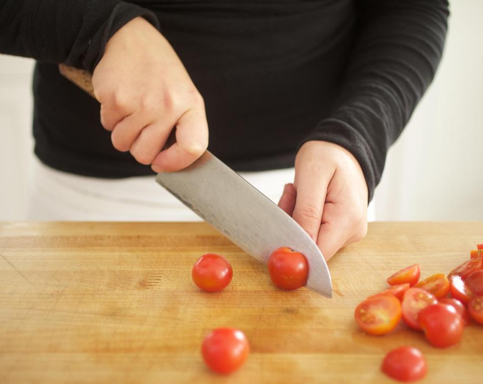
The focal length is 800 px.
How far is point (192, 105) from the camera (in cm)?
56.9
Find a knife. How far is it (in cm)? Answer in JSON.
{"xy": [234, 207], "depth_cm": 58.8}
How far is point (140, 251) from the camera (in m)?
0.609
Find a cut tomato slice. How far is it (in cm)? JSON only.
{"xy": [378, 314], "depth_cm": 50.4}
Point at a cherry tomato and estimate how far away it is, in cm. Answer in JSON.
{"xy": [225, 349], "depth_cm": 46.8}
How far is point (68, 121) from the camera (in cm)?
69.9
